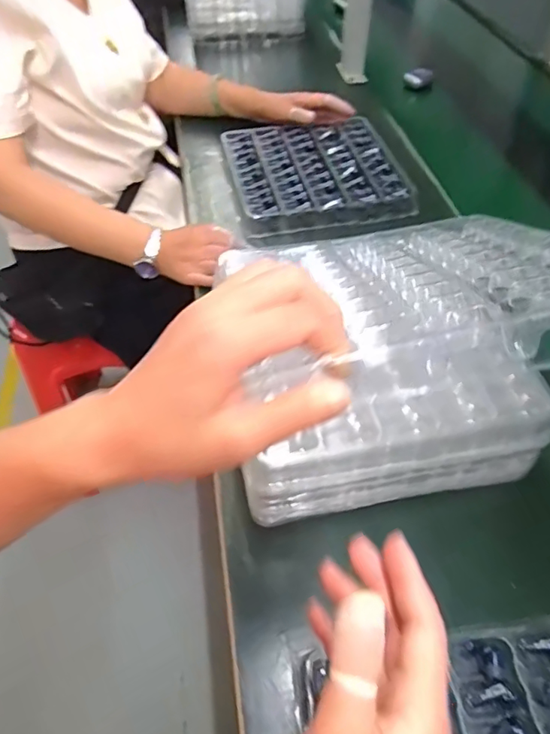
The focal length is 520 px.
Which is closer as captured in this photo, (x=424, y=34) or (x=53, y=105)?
(x=53, y=105)

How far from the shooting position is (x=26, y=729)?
1.149 meters

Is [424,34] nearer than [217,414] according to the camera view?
No

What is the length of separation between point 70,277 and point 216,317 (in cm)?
72.2

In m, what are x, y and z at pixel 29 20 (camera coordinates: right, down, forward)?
(-0.308, -0.435, 0.648)

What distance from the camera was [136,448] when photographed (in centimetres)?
24.4

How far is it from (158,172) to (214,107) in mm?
172

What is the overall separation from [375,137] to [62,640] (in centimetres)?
133.5

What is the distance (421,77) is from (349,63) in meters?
0.155

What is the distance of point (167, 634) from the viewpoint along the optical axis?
122.9 centimetres

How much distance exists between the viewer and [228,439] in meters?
0.237

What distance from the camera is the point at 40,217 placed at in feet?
2.180

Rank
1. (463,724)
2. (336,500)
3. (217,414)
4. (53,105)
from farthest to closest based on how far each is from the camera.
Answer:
(53,105) > (336,500) > (463,724) > (217,414)

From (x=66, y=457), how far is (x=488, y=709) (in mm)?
325

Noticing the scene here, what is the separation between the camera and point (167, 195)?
87.6 centimetres

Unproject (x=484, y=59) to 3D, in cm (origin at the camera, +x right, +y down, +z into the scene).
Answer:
(62.5, -91.7, 154.1)

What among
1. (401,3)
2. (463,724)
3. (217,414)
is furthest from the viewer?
(401,3)

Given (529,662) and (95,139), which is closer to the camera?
(529,662)

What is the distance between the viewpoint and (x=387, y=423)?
421 mm

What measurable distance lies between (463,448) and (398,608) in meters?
0.194

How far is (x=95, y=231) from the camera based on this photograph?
670 mm

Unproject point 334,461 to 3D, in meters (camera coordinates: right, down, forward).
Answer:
(0.046, 0.073, 0.401)

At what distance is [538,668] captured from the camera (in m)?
0.362
